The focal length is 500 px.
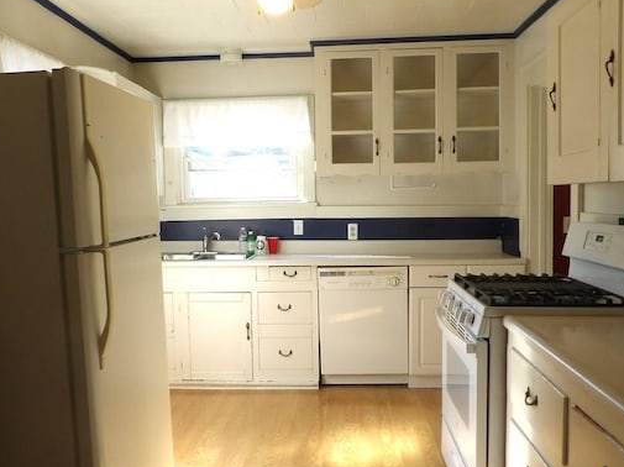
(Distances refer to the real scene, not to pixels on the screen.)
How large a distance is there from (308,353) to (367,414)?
1.93 ft

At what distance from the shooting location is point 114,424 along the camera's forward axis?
1.72m

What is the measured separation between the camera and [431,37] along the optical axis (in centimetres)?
348

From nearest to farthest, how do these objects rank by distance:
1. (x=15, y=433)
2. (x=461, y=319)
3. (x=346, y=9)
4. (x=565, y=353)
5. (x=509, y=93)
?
(x=565, y=353)
(x=15, y=433)
(x=461, y=319)
(x=346, y=9)
(x=509, y=93)

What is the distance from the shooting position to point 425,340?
3.32 metres

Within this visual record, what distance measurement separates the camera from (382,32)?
339cm

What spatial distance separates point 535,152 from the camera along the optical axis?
3.29 meters

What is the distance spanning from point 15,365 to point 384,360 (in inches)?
91.2

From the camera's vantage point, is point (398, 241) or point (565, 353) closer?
point (565, 353)

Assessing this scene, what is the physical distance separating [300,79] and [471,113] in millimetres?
1258

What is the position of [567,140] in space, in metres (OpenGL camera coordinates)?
(1.05, 0.38, -2.10)

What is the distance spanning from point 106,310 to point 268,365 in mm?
1866

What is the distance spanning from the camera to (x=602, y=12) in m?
1.79

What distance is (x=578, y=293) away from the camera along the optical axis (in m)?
1.88

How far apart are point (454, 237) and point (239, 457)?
7.18 feet

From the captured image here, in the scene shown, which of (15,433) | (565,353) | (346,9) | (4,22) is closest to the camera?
(565,353)

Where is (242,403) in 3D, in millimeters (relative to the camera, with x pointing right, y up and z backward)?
(-444, -1087, -3166)

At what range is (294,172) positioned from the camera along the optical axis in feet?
12.6

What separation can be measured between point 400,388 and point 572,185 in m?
1.69

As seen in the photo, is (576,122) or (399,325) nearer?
(576,122)

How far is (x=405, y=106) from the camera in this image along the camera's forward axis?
353 centimetres

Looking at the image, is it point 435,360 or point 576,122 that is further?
point 435,360

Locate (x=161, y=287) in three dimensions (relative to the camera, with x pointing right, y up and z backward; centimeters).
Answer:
(-67, -24, -219)
